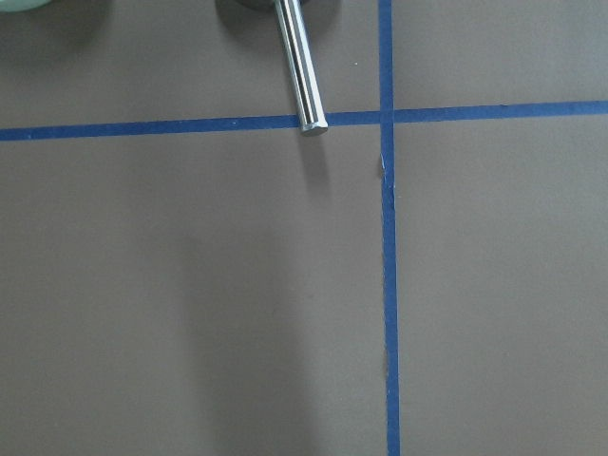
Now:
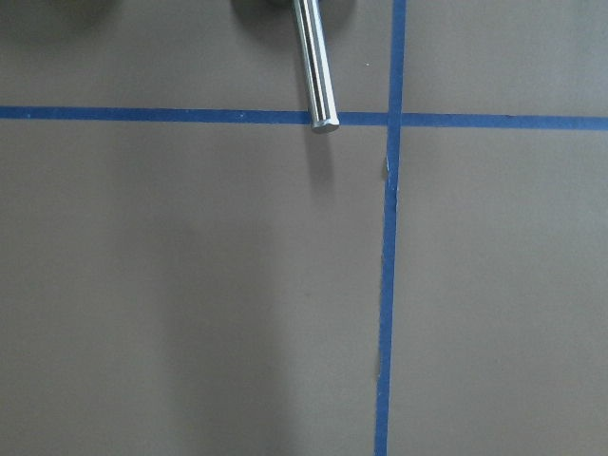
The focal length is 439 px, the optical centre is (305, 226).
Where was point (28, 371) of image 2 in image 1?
[44, 385]
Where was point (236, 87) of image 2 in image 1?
[227, 96]
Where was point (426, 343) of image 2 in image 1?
[432, 339]
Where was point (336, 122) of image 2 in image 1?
[325, 124]
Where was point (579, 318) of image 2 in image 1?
[587, 306]
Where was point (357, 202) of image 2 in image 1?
[354, 202]
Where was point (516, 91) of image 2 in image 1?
[509, 80]
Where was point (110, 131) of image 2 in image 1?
[108, 147]
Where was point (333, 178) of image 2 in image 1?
[329, 179]
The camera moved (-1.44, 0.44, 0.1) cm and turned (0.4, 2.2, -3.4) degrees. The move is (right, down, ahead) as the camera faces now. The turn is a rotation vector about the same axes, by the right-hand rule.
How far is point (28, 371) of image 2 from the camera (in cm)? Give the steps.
Same point in image 1: (44, 385)
Lens distortion: small
Corrected for the turn = (44, 385) rotated by (-0.4, -2.2, 3.4) degrees = (11, 376)
Shift in x = 11 - 28 = -17 px
Pixels from centre = 11 - 305 = -294 px
Depth = (focal length * move right - pixels from centre * move ahead) / shift = (439 * (-1.44) - (-294) * 0.1) / (-17) = (-632.16 - (-29.4)) / (-17) = -602.76 / (-17) = 35.5 cm
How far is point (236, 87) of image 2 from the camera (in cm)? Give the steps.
Same point in image 1: (227, 96)
Lens distortion: small
Corrected for the turn = (227, 96) rotated by (-0.4, -2.2, 3.4) degrees = (218, 93)
Shift in x = 218 - 236 = -18 px
Pixels from centre = 218 - 305 = -87 px
Depth = (focal length * move right - pixels from centre * move ahead) / shift = (439 * (-1.44) - (-87) * 0.1) / (-18) = (-632.16 - (-8.7)) / (-18) = -623.46 / (-18) = 34.6 cm
